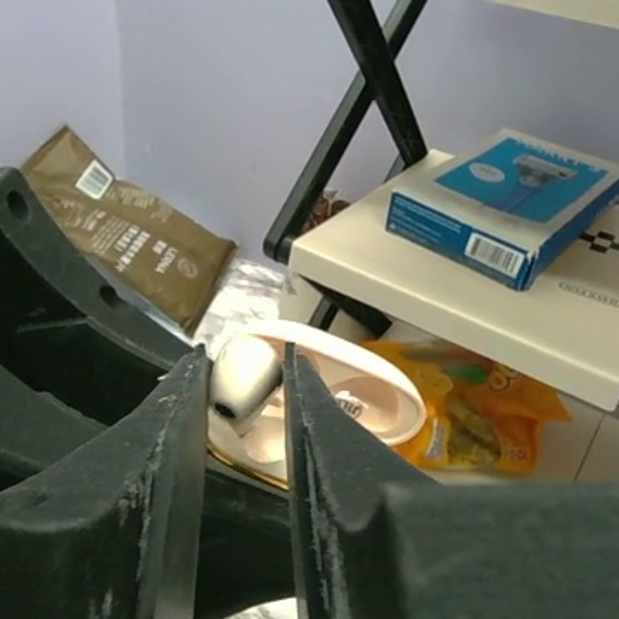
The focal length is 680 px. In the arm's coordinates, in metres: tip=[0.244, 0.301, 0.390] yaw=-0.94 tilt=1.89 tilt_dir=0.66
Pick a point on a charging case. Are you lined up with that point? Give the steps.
Charging case: at (369, 388)
Going straight down, the gripper lands at: (242, 423)
Gap right in the picture ≈ 0.031 m
Gap up in the picture ≈ 0.012 m
Picture right, in the arm's axes = (cos(yaw), sin(yaw)) = (cos(-0.94), sin(-0.94)) = (0.590, -0.808)
Picture up, in the arm's axes = (-sin(yaw), cos(yaw)) = (0.808, 0.590)
Move = gap right * picture right + gap up * picture up = 0.031 * (0.590, -0.808) + 0.012 * (0.808, 0.590) = (0.028, -0.018) m
Target = tip + move = (0.244, 0.301) + (0.028, -0.018) = (0.272, 0.283) m
Length of the move = sqrt(0.028^2 + (-0.018)^2) = 0.033 m
Lined up (within 0.02 m)? 0.033 >= 0.02, so no
